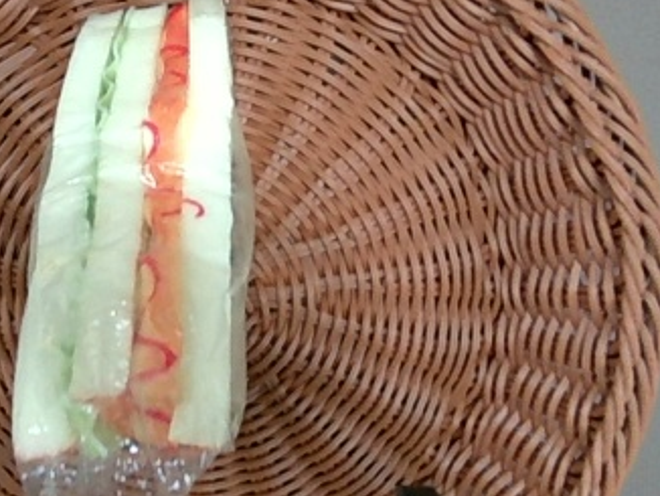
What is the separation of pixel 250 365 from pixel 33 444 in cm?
13.4

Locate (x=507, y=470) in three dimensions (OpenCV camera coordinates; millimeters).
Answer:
(60, 77, 281)

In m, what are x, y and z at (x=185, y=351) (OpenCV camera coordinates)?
(-0.032, 0.023, 0.172)

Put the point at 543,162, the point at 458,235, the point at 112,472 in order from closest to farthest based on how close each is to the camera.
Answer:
the point at 112,472, the point at 543,162, the point at 458,235

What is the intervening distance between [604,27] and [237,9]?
0.13 meters

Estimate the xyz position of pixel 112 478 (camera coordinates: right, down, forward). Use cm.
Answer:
(-4.6, 4.9, 16.2)

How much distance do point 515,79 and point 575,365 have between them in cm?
9.5

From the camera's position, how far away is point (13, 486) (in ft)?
0.92

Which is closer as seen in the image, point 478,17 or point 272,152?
point 478,17

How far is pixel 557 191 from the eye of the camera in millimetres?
262

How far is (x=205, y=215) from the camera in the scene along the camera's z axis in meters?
0.19

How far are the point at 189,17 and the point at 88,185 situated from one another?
71mm

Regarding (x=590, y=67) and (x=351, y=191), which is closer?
(x=590, y=67)

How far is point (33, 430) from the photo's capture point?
0.16 m

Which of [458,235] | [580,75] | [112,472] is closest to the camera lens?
[112,472]

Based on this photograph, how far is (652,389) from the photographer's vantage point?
258mm

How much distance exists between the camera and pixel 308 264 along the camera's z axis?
279 mm

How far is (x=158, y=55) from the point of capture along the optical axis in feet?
0.73

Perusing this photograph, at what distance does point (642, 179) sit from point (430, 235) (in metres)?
0.07

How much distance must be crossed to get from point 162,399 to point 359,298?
0.12 m

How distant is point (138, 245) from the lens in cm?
18.3

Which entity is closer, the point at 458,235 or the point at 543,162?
the point at 543,162

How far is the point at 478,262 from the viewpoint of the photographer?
288 millimetres
